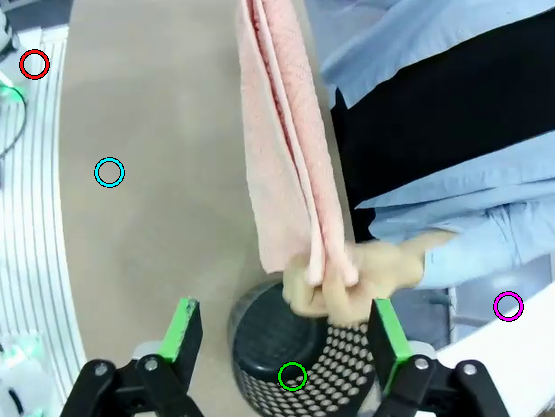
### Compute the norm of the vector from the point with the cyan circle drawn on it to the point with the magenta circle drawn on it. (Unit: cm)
Approximately 262.6cm

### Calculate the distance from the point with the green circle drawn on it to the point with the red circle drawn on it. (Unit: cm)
Approximately 101.4cm

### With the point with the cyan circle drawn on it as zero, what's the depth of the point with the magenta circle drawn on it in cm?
Approximately 140.6cm

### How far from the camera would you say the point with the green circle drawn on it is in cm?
Approximately 58.2cm

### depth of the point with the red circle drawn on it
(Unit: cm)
Approximately 67.0cm

